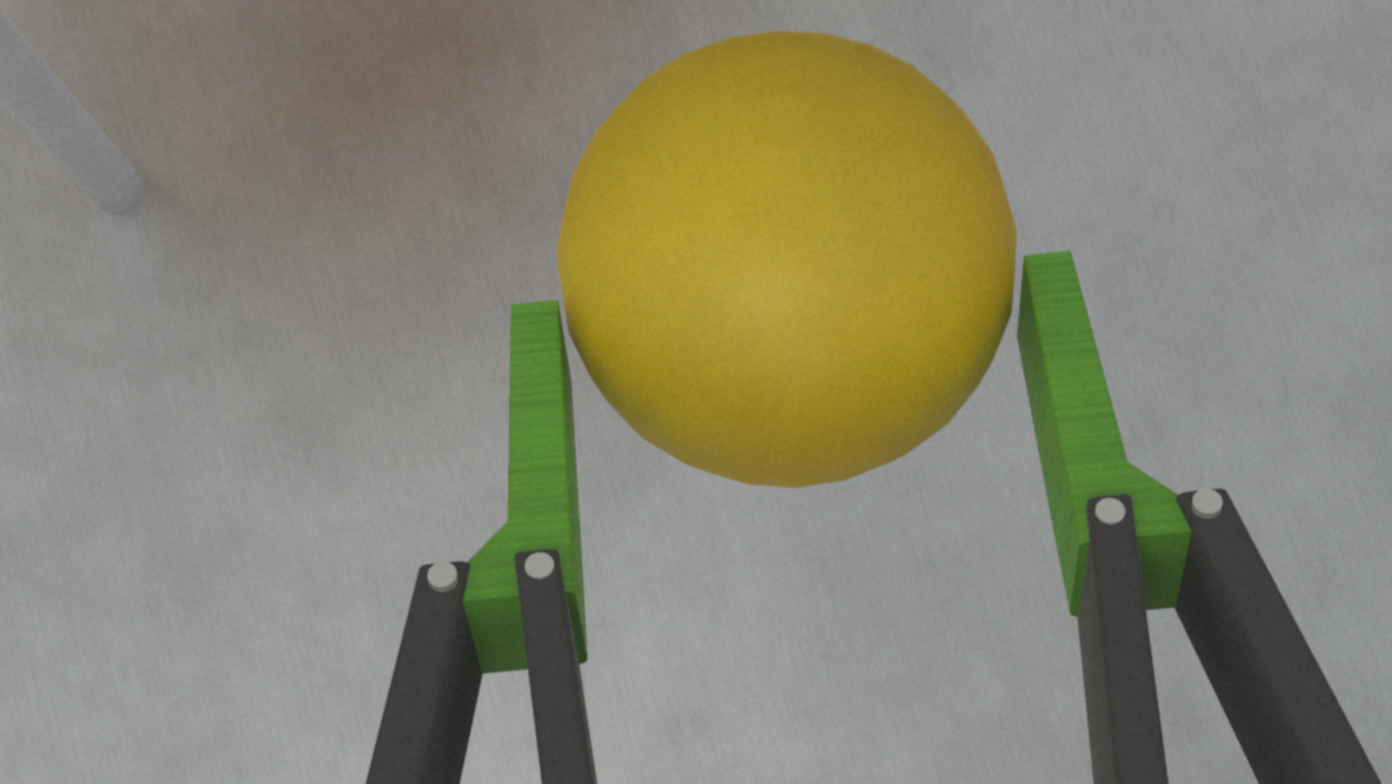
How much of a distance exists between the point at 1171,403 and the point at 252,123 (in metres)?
0.52

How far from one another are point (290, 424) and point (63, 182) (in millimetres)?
188

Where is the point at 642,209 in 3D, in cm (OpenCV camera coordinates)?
(-0.8, -2.9, 39.6)

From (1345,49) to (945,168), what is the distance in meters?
1.02

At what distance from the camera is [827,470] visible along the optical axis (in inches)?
16.21

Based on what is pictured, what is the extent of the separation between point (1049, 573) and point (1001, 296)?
906mm

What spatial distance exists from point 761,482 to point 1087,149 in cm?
96.3

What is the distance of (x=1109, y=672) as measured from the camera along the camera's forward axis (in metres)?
0.37

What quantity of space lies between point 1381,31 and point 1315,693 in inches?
41.73

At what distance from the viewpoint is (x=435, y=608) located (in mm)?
380

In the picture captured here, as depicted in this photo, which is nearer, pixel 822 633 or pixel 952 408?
pixel 952 408

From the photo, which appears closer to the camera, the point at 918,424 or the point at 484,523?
the point at 918,424

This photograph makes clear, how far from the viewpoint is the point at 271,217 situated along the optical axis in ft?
4.43

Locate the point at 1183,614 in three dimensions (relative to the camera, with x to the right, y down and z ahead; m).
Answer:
(0.078, 0.036, 0.399)

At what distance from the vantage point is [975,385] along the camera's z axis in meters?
0.42

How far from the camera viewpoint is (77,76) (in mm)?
1371

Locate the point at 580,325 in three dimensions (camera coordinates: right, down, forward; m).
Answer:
(-0.019, -0.011, 0.412)

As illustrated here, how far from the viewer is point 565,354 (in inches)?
16.58

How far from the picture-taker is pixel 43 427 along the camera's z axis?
1330 mm

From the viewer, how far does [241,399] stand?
133.0 cm

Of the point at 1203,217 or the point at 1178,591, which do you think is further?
the point at 1203,217
